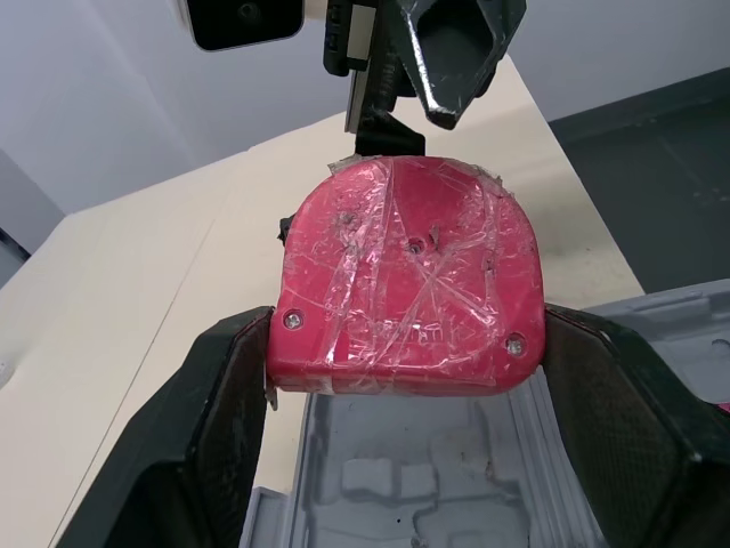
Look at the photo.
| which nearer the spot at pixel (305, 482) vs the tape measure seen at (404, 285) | tape measure seen at (404, 285) |
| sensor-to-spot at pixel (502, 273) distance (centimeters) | 9.5 |
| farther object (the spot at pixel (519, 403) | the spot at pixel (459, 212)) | spot at pixel (519, 403) |
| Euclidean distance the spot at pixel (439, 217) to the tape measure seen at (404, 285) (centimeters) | 1.8 |
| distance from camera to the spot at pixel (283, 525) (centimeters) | 21.2 |
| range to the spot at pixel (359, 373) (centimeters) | 9.0 |
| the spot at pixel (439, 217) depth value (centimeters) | 10.1 |
